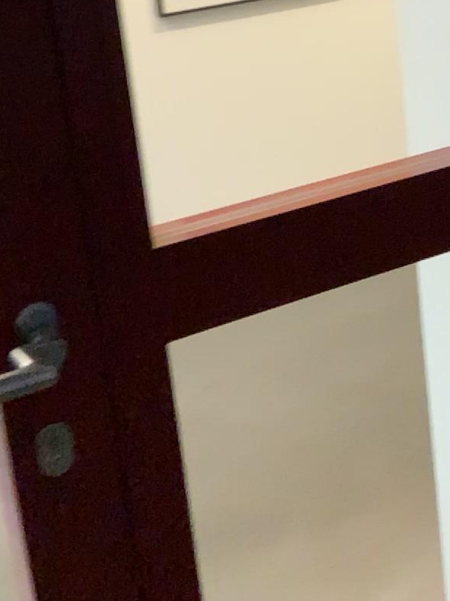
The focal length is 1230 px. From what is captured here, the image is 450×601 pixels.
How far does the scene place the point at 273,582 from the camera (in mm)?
2494

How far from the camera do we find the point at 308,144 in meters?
4.32

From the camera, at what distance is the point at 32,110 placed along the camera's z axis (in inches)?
39.3

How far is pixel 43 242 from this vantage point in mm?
1042

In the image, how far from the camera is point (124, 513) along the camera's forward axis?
117cm

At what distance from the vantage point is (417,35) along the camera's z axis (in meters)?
1.80

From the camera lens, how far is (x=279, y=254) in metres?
1.15

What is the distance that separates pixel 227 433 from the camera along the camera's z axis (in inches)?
121

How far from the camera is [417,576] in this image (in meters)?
2.44
